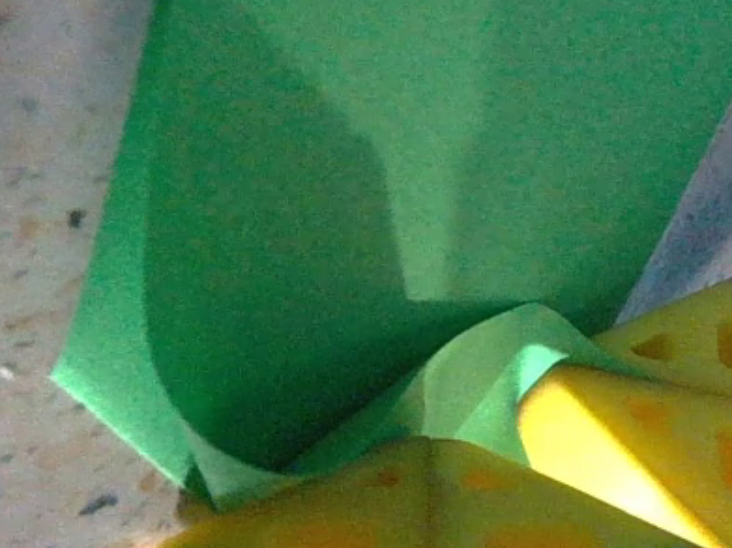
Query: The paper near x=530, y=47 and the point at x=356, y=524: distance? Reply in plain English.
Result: ~49 millimeters
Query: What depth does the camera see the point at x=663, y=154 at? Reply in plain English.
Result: It's 103 millimeters away.
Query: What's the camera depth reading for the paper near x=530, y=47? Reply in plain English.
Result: 69 millimeters from the camera.
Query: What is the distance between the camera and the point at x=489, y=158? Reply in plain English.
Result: About 74 millimeters.
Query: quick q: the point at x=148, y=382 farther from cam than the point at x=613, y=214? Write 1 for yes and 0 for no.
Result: 0
